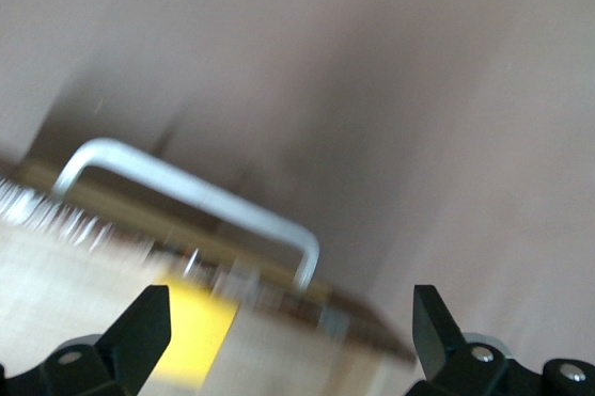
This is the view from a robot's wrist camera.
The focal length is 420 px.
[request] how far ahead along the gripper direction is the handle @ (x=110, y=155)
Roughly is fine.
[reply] Projected onto the approach axis, the distance from the fingertips to the handle @ (x=110, y=155) comes to 0.15 m.
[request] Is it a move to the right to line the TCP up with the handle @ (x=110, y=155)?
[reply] No
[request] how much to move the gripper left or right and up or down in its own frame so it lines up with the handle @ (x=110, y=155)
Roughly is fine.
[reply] The in-plane displacement from the gripper axis to the handle @ (x=110, y=155) amounts to 0.15 m to the left and 0.04 m up.
